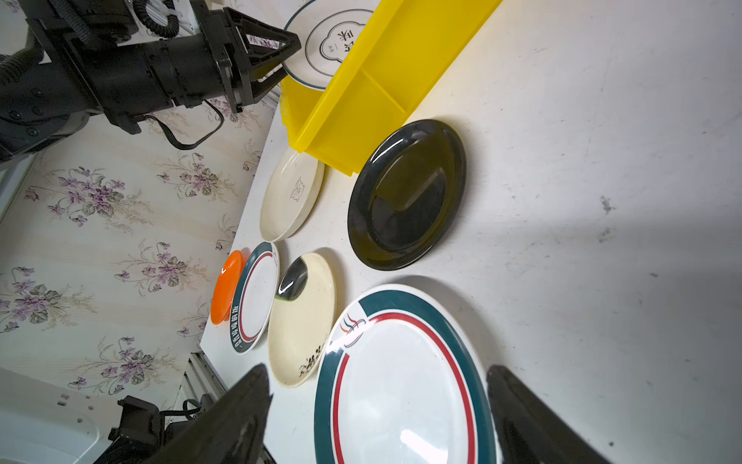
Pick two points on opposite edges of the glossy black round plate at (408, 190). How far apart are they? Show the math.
Physical size ≈ 14.5 cm
Edge pixels: (371, 266), (443, 123)
Size in the image = √((443 - 371)² + (266 - 123)²) = 160 px
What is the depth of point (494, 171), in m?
0.21
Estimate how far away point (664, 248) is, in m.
0.13
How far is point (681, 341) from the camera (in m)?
0.12
